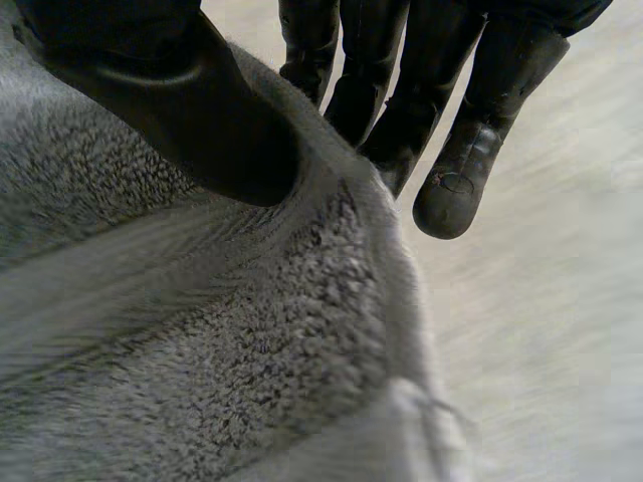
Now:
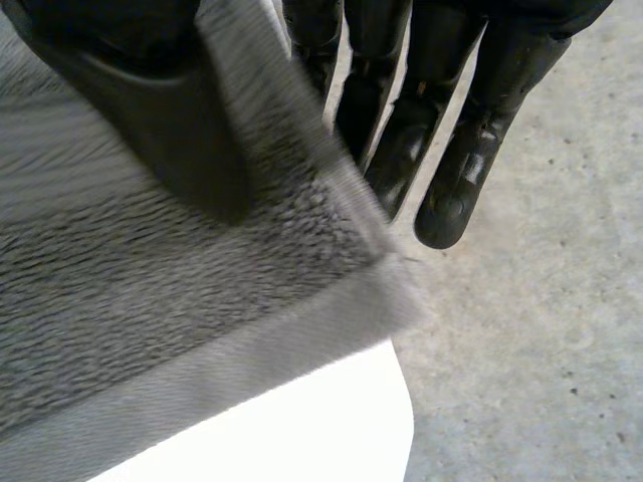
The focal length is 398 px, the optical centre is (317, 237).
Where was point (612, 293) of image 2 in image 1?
[476, 429]
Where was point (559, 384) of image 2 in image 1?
out of view
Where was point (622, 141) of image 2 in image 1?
[455, 302]
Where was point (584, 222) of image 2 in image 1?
[441, 369]
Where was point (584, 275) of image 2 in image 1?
[451, 415]
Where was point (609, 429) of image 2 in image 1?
out of view
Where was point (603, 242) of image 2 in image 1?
[459, 385]
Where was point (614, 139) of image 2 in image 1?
[449, 301]
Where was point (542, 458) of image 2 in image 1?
out of view
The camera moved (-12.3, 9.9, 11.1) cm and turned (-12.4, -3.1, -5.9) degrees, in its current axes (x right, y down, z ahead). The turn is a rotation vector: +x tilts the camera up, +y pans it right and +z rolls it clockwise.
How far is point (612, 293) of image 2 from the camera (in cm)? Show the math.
Same point in image 1: (476, 429)
Lens distortion: small
Without the rotation = (476, 429) rotated by (12.4, 3.1, 5.9) degrees = (472, 349)
Shift in x = 472 − 612 = -140 px
Pixels from centre = 472 − 317 = 155 px
Depth = (focal length × move right − pixels from centre × move ahead) / shift = (398 × (-12.3) − 155 × 11.1) / (-140) = (-4895.4 − 1720.5) / (-140) = -6615.9 / (-140) = 47.3 cm
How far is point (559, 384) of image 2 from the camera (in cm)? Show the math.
Same point in image 1: out of view, so can't triangulate
Estimated depth ≈ 50.3 cm
